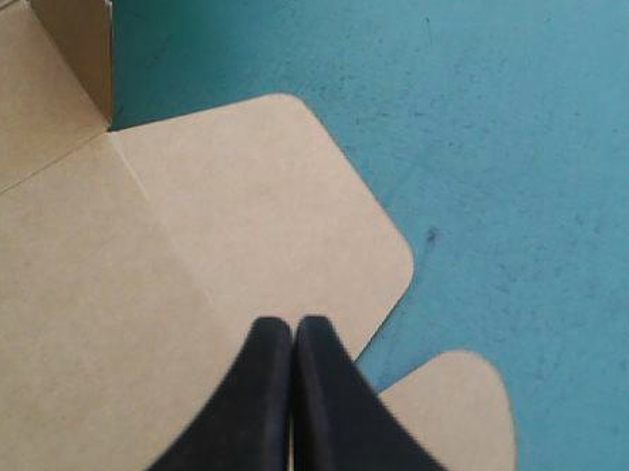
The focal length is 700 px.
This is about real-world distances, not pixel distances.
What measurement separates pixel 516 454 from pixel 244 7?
29.6 centimetres

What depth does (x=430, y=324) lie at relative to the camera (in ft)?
1.211

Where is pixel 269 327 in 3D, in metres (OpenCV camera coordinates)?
(-0.007, 0.015, 0.116)

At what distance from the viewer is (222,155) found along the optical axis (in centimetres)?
39.2

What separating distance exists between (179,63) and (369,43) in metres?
0.118

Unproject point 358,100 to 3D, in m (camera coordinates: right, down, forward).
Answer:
(0.026, -0.081, 0.414)

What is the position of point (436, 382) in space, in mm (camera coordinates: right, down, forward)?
(60, 72, 358)

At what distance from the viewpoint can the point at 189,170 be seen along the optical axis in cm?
38.4

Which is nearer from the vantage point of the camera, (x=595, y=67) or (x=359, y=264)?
(x=359, y=264)

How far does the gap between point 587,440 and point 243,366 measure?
302 mm

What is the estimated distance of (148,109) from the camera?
15.85 inches

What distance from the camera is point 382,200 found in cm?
39.2

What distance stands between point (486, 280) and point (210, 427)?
0.312 metres

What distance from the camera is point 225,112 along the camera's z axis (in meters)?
0.403

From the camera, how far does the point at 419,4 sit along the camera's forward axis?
1.451 feet

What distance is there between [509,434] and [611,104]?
20.5cm

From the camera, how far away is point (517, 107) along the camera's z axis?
0.419 metres

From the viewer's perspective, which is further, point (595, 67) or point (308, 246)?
point (595, 67)

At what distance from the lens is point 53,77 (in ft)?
1.230

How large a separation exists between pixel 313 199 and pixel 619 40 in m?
0.222

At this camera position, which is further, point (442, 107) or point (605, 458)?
point (442, 107)
